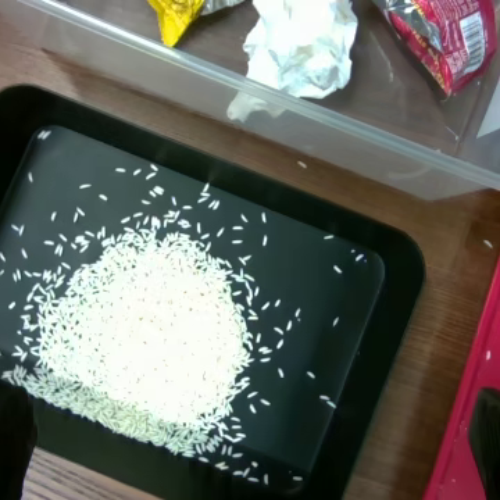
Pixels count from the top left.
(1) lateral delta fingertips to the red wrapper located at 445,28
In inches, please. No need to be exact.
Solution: 4 right
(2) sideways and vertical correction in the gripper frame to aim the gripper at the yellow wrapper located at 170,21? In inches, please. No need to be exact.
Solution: 2 left, then 3 up
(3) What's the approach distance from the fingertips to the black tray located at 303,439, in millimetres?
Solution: 132
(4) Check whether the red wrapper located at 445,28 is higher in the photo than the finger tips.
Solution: yes
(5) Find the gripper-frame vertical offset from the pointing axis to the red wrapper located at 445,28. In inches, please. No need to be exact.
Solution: 3 up
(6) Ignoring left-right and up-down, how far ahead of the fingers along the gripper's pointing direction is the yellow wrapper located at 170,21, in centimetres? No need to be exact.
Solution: 25
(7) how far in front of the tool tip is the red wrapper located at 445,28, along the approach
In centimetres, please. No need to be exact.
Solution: 21
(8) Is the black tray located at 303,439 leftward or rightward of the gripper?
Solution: right
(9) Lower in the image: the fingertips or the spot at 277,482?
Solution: the spot at 277,482
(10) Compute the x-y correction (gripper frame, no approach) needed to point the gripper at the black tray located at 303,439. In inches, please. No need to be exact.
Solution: 1 right, then 6 down
